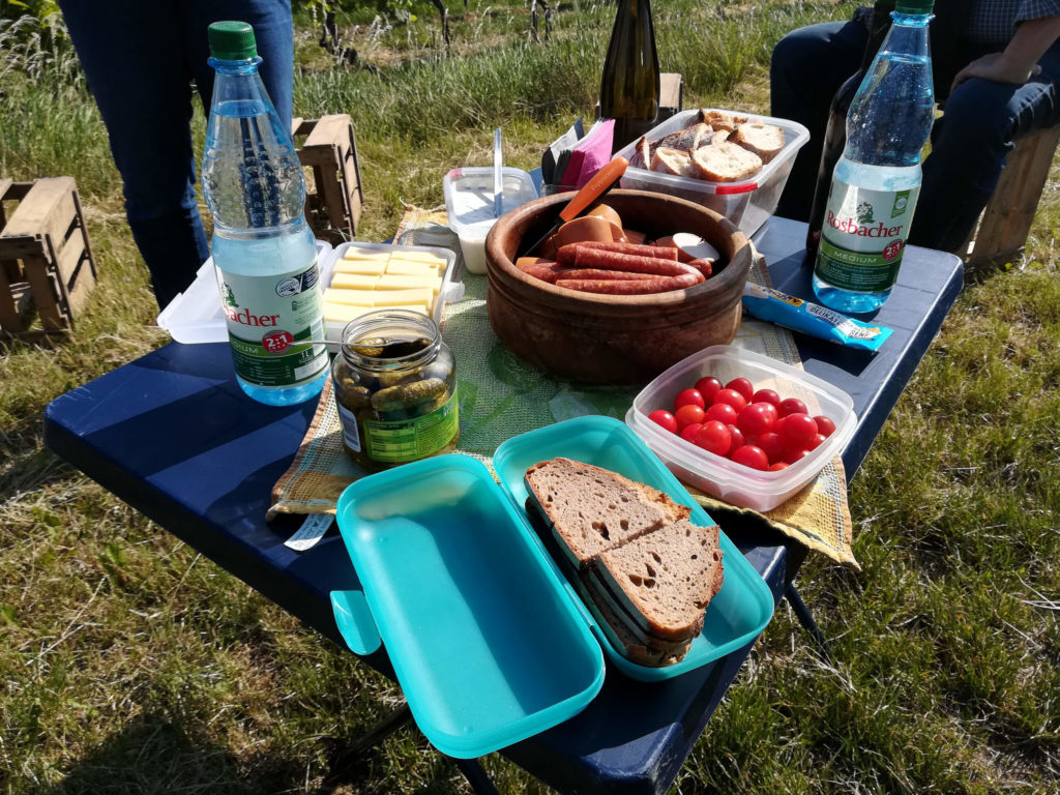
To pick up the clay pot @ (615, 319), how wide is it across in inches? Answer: 8.1 in.
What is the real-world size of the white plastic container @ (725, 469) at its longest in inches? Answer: 6.7 in.
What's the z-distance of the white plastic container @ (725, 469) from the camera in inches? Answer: 32.6 in.
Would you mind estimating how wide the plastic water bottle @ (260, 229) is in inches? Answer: 2.9 in.
